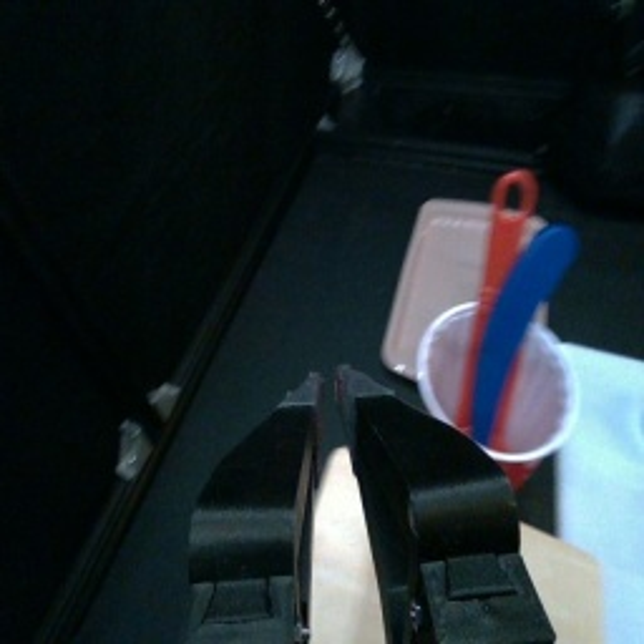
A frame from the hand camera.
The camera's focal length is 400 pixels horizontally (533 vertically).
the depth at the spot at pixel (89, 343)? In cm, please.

30.6 centimetres or so.

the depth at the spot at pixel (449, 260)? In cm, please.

43.1 centimetres or so.

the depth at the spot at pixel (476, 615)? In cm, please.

6.5 centimetres or so.

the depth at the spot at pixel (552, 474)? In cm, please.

31.2 centimetres or so.

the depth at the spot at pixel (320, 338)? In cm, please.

40.7 centimetres or so.

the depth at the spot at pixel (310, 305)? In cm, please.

43.0 centimetres or so.

